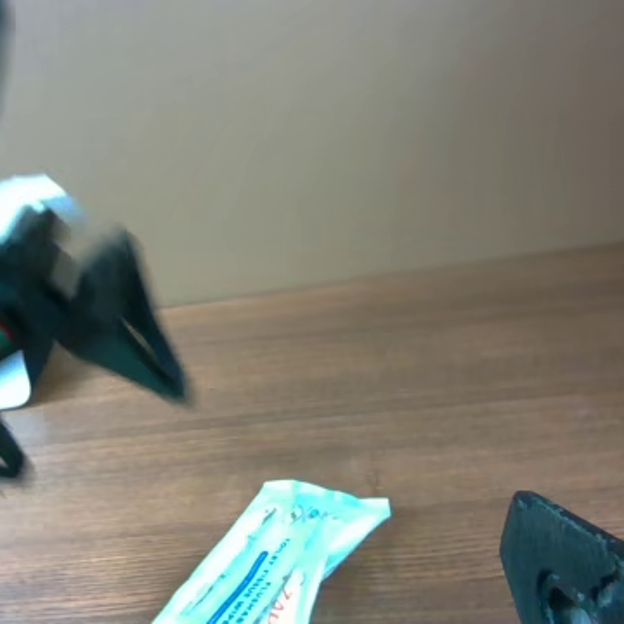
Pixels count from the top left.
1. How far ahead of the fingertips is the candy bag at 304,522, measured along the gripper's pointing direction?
14.6 centimetres
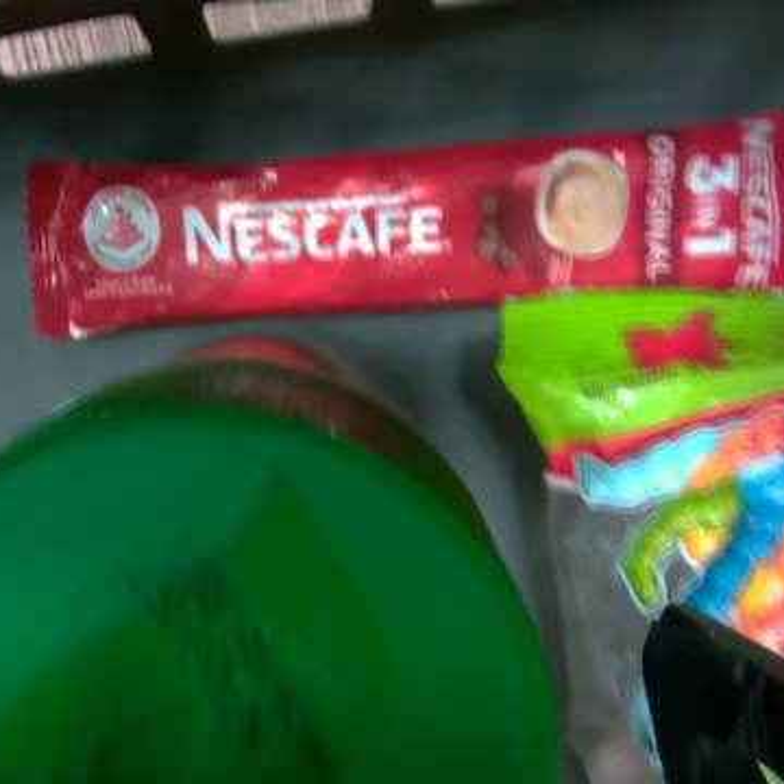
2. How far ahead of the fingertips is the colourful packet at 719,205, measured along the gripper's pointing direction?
5.8 centimetres
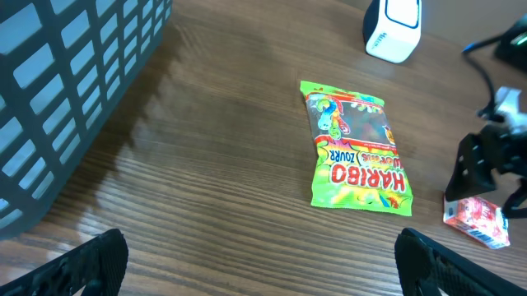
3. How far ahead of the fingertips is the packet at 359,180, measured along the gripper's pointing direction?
19.7 centimetres
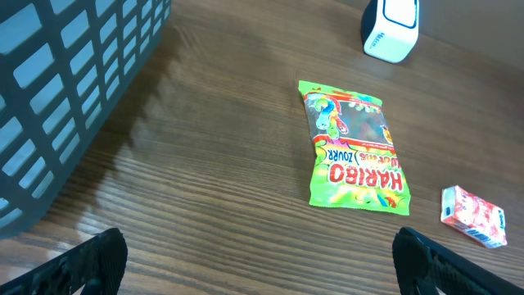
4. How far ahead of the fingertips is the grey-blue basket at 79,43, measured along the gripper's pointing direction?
11.3 centimetres
